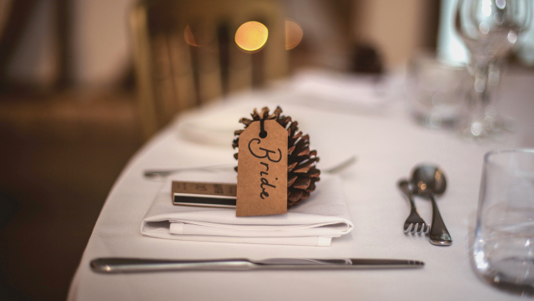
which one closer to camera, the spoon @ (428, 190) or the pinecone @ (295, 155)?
the pinecone
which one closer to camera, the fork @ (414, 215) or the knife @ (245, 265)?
the knife
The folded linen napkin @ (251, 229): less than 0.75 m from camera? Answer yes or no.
yes
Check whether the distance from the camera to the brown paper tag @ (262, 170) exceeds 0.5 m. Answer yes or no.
no
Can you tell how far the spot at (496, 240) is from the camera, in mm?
350 mm
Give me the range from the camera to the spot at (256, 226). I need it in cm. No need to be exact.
37 cm
